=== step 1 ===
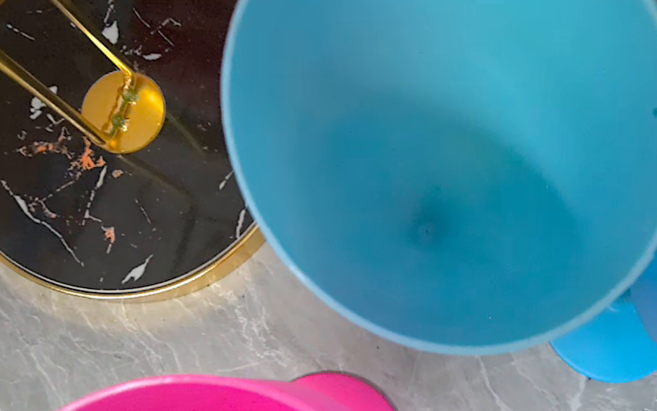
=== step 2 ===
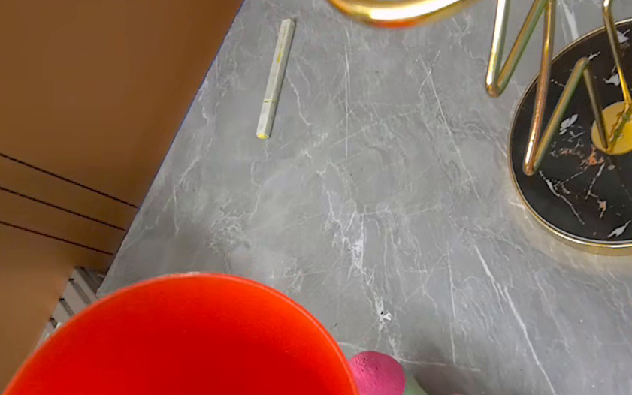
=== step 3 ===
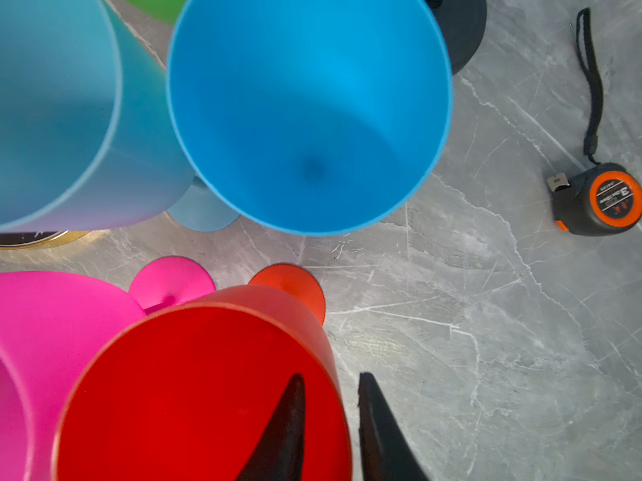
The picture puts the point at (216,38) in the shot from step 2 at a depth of 754 millimeters.
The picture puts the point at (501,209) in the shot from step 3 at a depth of 248 millimeters.
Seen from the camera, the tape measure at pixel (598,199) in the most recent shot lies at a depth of 214 millimeters.
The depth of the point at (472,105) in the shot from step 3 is 247 millimeters.
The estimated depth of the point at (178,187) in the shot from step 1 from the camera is 257 millimeters.
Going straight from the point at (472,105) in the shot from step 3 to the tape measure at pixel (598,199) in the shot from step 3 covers 129 millimeters.
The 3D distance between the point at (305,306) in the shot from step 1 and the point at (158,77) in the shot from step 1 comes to 116 millimeters.
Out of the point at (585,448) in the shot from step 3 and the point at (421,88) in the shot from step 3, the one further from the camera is the point at (585,448) in the shot from step 3.
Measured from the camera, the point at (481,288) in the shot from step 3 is 248 millimeters away.
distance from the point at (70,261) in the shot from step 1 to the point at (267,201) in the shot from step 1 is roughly 181 millimeters
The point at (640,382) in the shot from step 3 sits 252 millimeters from the camera.
